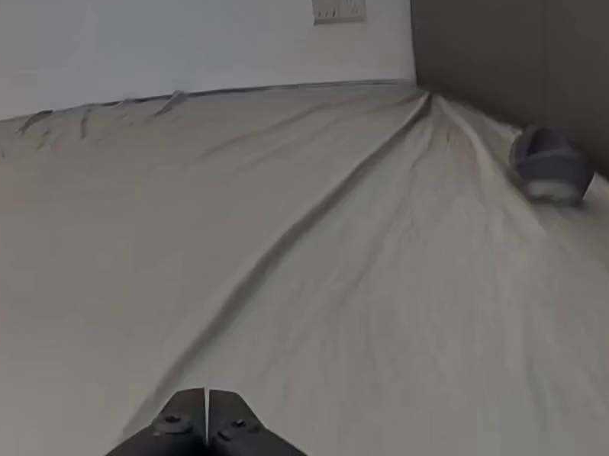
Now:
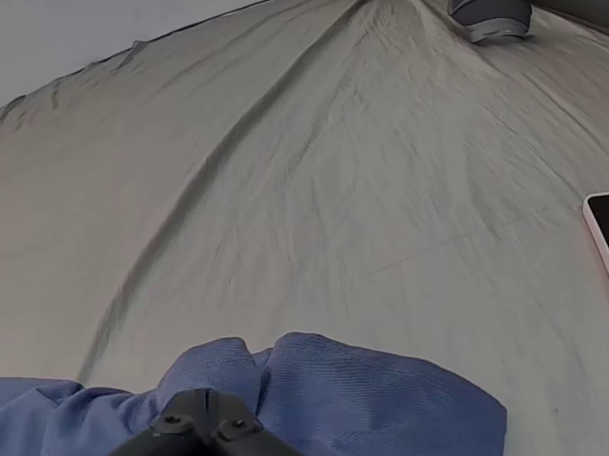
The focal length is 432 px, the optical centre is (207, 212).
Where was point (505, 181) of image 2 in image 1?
[554, 363]
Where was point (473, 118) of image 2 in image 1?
[528, 286]
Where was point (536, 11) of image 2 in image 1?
[595, 178]
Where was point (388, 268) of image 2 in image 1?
[441, 437]
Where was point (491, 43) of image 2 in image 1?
[547, 202]
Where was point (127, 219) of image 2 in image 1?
[161, 305]
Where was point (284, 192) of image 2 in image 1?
[338, 324]
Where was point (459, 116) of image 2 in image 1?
[515, 280]
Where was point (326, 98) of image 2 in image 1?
[383, 224]
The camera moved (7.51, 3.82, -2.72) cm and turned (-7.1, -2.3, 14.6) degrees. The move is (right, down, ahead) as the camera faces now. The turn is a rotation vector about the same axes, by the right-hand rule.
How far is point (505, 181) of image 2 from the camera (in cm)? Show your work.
In image 1: (554, 363)
Lens distortion: too large to triangulate
Depth ≈ 28.4 cm
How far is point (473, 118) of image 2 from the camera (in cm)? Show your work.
In image 1: (528, 286)
Lens distortion: too large to triangulate
Depth ≈ 36.4 cm
